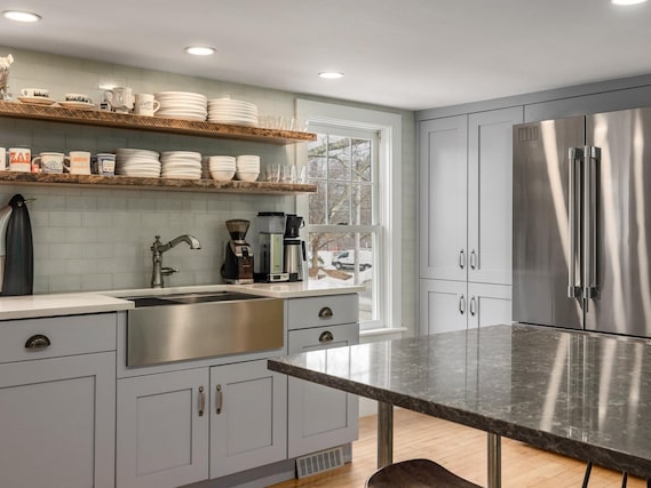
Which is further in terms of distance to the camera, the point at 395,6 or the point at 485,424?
the point at 395,6

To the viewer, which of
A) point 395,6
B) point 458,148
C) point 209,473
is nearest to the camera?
point 395,6

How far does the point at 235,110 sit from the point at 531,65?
1651mm

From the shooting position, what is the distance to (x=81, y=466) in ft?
9.37

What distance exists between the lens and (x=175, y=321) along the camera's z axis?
10.1 feet

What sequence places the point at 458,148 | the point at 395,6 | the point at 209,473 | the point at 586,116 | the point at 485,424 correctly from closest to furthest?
the point at 485,424, the point at 395,6, the point at 209,473, the point at 586,116, the point at 458,148

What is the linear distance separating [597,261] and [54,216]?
9.76ft

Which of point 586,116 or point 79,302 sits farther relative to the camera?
point 586,116

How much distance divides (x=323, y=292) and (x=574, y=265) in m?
1.49

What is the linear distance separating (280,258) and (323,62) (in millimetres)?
1189

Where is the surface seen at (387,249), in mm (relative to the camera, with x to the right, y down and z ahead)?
(463, 43, 5087)

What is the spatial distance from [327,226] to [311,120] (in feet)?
2.41

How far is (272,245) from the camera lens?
4092 mm

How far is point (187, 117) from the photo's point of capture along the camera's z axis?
11.8 feet

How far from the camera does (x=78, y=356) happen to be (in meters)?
2.85

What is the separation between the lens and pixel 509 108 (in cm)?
459

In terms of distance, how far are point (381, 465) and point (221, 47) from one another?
7.51 feet

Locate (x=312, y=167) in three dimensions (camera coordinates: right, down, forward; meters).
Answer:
(-0.09, -0.52, 4.65)

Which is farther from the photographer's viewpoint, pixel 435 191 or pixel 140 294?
pixel 435 191

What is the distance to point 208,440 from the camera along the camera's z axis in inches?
127

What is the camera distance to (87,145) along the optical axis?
140 inches

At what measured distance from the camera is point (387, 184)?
5.07 metres

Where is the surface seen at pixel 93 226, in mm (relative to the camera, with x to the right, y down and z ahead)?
(-1222, -90, 3602)
